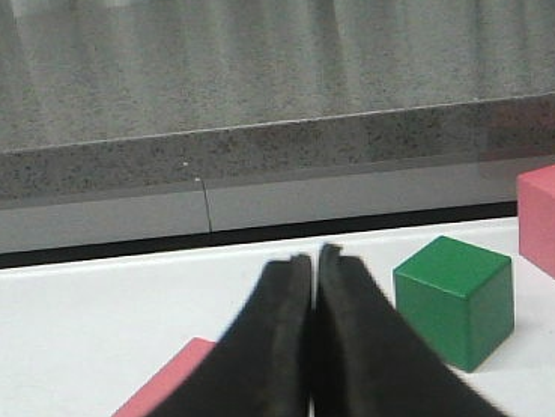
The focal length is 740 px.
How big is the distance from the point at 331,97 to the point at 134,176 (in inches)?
6.39

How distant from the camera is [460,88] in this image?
544 mm

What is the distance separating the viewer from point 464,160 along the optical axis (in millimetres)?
537

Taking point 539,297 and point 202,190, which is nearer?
point 539,297

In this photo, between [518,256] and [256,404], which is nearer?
[256,404]

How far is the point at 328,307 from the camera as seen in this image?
10.1 cm

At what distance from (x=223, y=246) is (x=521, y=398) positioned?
0.27 meters

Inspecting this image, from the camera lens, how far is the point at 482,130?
1.718 feet

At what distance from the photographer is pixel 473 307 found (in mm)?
394

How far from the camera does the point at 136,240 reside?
1.947ft

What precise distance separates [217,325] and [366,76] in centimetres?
25.0

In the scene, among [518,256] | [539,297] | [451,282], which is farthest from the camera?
[518,256]

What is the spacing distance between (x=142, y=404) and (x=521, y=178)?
0.28 metres

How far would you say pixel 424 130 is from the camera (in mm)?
527

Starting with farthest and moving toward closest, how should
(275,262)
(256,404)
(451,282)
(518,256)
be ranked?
1. (518,256)
2. (451,282)
3. (275,262)
4. (256,404)

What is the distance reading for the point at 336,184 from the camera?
55.5cm

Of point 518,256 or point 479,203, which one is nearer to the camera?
point 518,256

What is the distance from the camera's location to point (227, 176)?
55.6cm

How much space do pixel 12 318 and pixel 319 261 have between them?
46.3cm

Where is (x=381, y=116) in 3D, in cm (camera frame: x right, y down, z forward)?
(7.5, -6.6, 52.3)

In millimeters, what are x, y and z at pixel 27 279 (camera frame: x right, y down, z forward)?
(-190, 53, 583)

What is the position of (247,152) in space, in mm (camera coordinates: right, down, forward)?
(-22, -41, 545)

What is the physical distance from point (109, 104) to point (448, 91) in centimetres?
28.8
